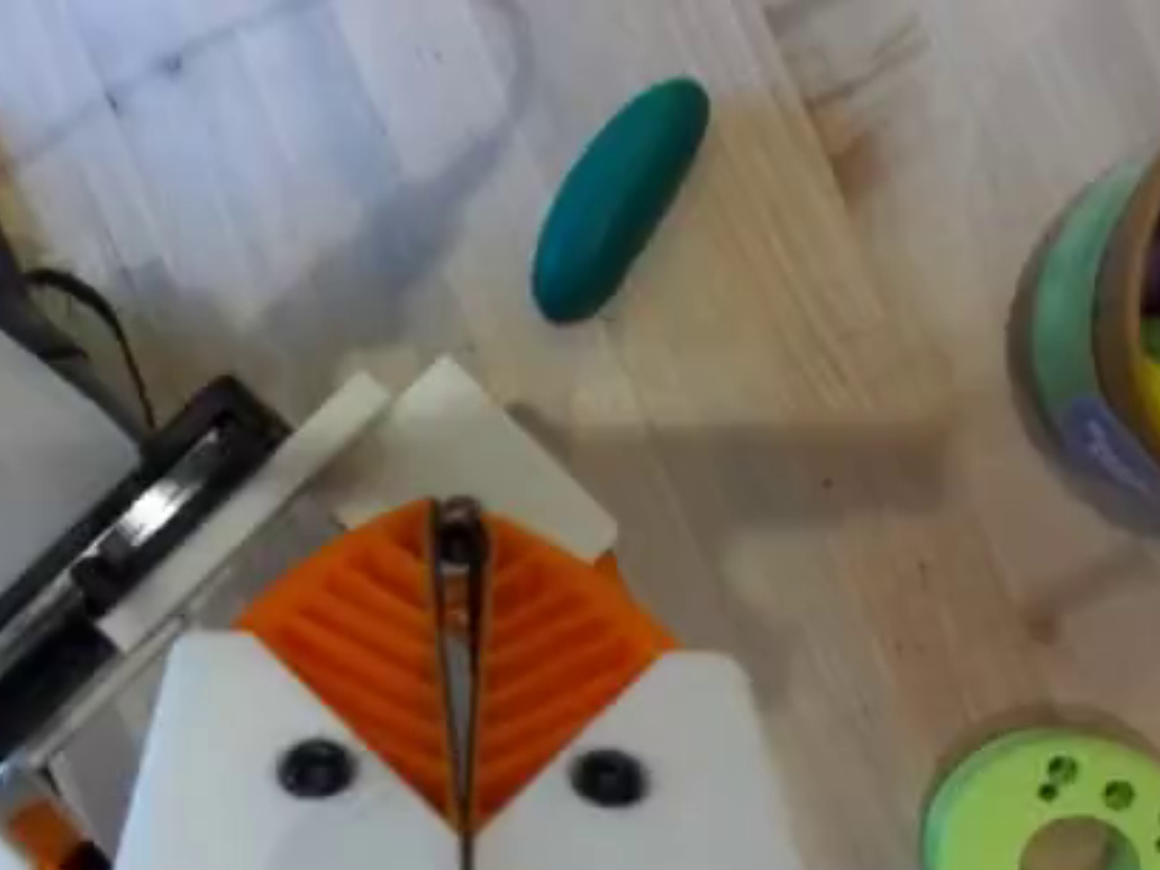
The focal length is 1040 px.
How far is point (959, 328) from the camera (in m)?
0.357
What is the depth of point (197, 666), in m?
0.158
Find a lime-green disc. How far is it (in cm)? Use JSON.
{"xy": [1070, 834], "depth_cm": 36.2}
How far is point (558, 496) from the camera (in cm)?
21.1
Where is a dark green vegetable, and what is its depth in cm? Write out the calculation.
Pixel: (624, 197)
Opposite edges: (541, 312), (689, 76)
Span in the image = sqrt((689 - 541)**2 + (312 - 76)**2) = 279 px
Real span ~ 9.1 cm
Distance = focal length * real span / span in the image = 1040 * 9.1 / 279 = 33.9 cm
